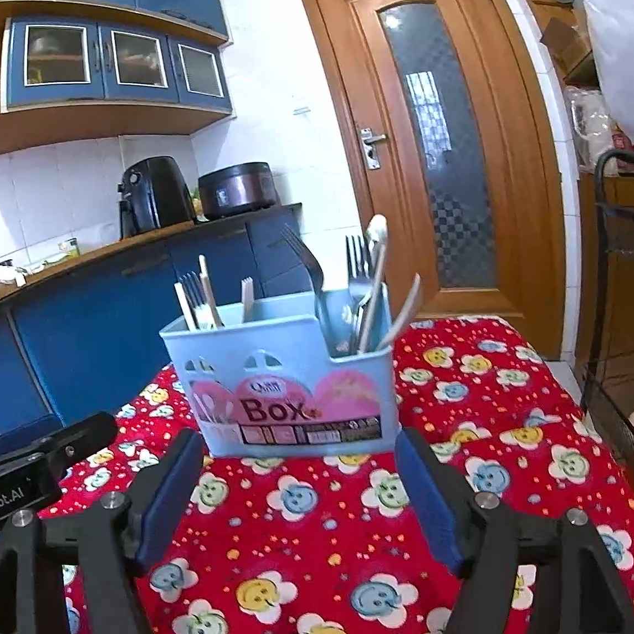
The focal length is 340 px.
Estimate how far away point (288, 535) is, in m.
0.218
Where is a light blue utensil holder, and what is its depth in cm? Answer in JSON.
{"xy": [267, 391], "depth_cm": 25.9}
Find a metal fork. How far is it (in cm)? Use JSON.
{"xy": [359, 264], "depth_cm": 27.1}
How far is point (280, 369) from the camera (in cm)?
25.2
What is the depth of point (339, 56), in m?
1.035
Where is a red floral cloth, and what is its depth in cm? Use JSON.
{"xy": [301, 566], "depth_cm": 19.1}
